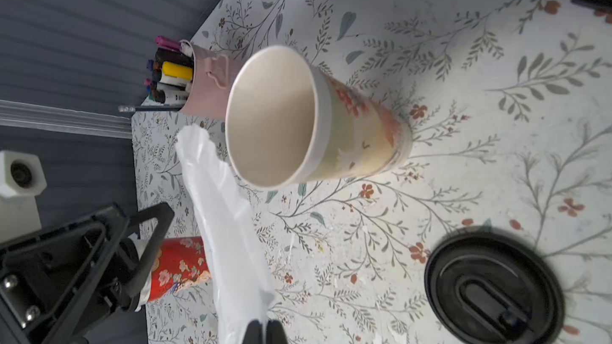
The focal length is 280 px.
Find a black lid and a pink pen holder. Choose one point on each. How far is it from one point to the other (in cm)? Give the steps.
Black lid: pixel (491, 287), depth ≈ 21.9 cm
Pink pen holder: pixel (217, 68), depth ≈ 39.5 cm
Offset in the image plane ≈ 32.7 cm
Depth offset = 39.5 − 21.9 = 17.6 cm
Total distance = √(offset in the image plane² + depth offset²) = √(32.7² + 17.6²) = 37.1 cm
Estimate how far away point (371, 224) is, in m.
0.313
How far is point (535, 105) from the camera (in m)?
0.218
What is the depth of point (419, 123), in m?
0.279
